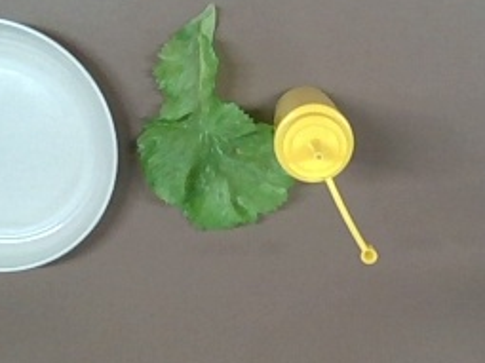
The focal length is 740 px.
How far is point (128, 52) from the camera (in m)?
0.566
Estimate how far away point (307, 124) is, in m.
0.433
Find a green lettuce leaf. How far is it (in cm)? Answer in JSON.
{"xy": [208, 158], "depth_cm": 56.9}
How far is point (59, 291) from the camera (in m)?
0.613
